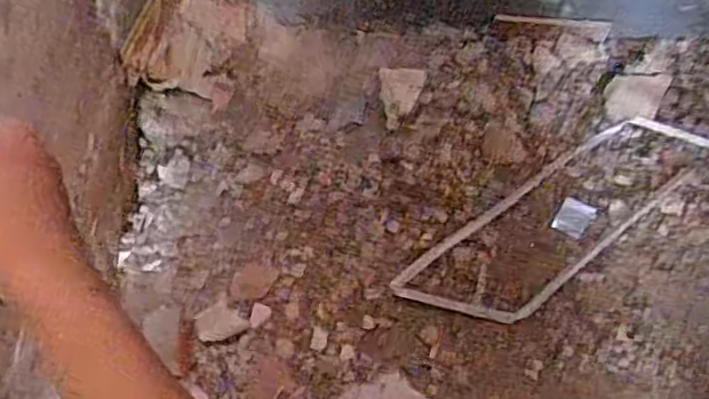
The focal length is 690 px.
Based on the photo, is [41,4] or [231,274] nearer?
[41,4]

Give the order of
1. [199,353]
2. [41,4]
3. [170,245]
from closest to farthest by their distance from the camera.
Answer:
[41,4] → [199,353] → [170,245]

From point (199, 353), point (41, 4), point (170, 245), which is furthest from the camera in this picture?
point (170, 245)

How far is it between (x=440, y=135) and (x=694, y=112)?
1.111 feet

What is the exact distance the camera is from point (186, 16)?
2.723 ft

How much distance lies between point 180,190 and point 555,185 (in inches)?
17.82

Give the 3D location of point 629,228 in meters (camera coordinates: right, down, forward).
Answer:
(0.324, 0.034, 0.796)

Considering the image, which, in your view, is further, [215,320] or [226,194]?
[226,194]

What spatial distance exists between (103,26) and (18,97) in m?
0.182

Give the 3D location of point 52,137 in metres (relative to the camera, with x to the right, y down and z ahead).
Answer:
(-0.259, -0.052, 0.602)

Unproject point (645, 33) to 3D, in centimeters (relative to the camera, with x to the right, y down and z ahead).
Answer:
(38.5, -21.9, 90.9)

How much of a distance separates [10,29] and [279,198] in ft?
1.172

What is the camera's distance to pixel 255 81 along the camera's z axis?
894 mm

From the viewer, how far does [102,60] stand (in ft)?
2.290

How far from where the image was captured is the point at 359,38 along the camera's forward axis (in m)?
0.944

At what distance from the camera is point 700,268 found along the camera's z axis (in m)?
0.767

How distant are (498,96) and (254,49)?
12.62 inches

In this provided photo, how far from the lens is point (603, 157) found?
85.8 cm

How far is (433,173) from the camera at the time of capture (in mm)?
836

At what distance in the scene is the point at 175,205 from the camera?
0.816 meters

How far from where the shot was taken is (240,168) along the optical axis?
84.2 cm

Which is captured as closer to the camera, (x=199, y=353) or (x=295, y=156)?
(x=199, y=353)

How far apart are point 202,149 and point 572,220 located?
1.485ft
